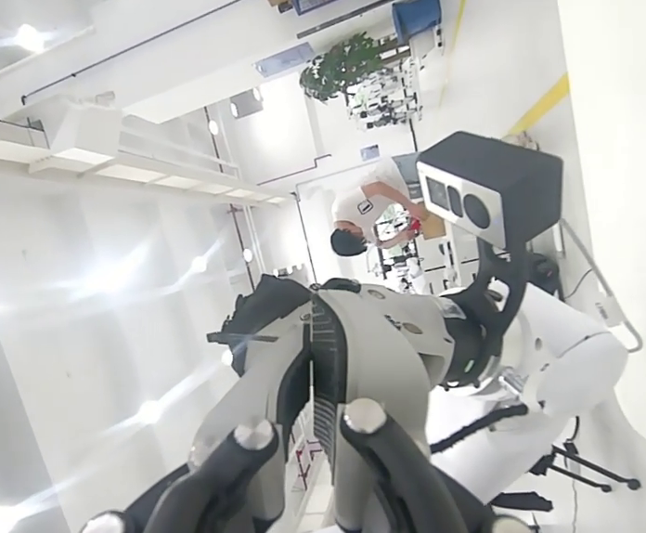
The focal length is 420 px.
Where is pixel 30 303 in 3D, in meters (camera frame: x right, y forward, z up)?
(-3.247, 4.447, -0.432)

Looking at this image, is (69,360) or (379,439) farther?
(69,360)

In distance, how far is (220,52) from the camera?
513.7 cm

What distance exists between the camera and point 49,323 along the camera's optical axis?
14.900 feet

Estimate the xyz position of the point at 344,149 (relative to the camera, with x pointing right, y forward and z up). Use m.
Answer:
(0.343, 7.110, 1.865)

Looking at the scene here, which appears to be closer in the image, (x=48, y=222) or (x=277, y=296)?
(x=277, y=296)

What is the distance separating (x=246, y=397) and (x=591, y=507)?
366.7cm

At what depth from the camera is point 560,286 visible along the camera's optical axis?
104.38 inches

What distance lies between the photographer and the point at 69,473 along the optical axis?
4205 mm

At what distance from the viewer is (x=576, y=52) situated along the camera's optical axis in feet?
1.591

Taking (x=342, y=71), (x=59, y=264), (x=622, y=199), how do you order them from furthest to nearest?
(x=342, y=71) → (x=59, y=264) → (x=622, y=199)

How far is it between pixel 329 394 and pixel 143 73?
6.139m

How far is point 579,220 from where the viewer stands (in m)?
2.284

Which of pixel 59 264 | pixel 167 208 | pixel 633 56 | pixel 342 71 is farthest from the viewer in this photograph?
pixel 167 208

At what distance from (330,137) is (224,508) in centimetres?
734.1

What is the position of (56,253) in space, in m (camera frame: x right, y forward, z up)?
(-3.196, 4.883, 0.127)

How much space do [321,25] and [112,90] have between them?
106.76 inches

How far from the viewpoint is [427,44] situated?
16.994 ft

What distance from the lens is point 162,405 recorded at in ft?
17.931

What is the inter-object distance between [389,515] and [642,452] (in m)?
2.558

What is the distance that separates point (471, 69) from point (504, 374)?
4357mm

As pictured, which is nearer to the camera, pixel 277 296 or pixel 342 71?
pixel 277 296

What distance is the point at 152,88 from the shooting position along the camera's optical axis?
5.356m
